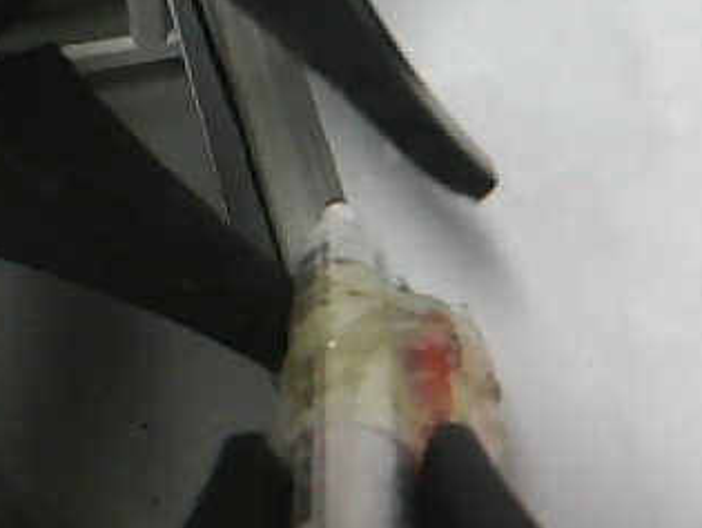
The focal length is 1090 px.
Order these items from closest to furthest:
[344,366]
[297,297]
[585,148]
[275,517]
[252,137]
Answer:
[275,517], [344,366], [297,297], [585,148], [252,137]

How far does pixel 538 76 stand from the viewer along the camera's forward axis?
0.22m

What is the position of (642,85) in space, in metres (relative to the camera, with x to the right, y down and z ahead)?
(0.056, -0.034, 0.209)

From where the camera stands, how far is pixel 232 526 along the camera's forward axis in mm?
92

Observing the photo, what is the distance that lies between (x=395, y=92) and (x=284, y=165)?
0.333 feet

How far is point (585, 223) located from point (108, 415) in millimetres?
999

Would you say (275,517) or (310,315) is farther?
(310,315)

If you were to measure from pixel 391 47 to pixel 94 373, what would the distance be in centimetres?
105.9

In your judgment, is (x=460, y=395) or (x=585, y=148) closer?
(x=460, y=395)

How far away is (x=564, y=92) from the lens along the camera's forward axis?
0.22 metres

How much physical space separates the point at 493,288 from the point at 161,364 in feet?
3.26

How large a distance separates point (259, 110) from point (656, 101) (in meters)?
0.10

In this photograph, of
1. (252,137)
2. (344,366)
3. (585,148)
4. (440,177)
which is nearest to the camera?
(344,366)

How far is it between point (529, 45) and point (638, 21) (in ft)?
0.08

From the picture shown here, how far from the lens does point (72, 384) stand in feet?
3.81

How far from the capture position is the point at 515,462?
21.6 centimetres

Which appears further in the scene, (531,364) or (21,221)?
(531,364)

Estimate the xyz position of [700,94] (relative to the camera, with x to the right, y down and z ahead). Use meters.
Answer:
(0.065, -0.031, 0.201)

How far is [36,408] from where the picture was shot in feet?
3.76

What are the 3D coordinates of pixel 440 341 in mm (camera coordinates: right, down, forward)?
(11, 9, 130)

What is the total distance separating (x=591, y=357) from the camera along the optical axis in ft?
0.68

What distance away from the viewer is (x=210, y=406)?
117.1 cm

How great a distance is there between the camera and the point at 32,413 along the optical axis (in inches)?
44.98
